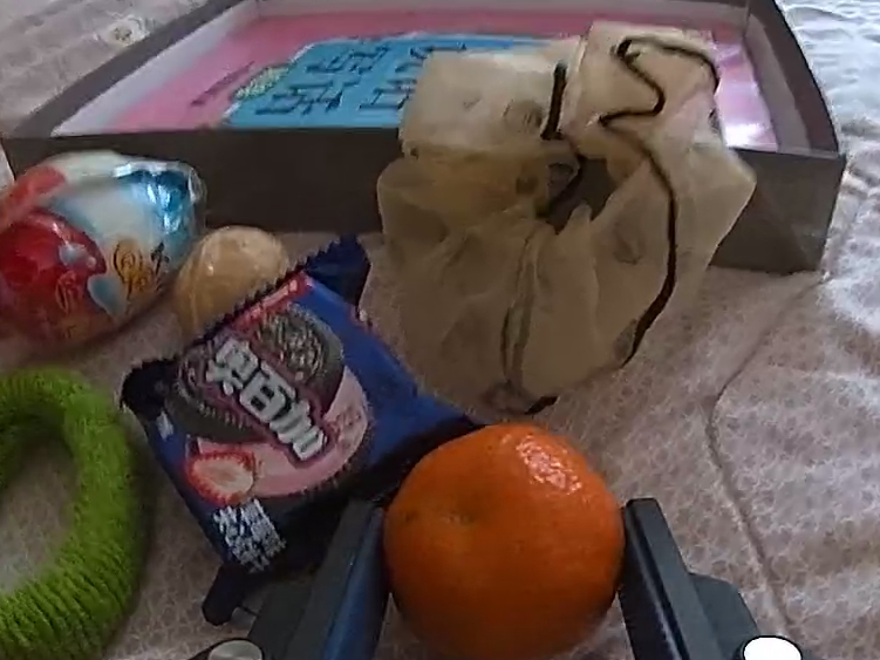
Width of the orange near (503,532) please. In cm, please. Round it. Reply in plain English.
About 4 centimetres.
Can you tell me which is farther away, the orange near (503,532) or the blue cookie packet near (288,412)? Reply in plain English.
The blue cookie packet is further.
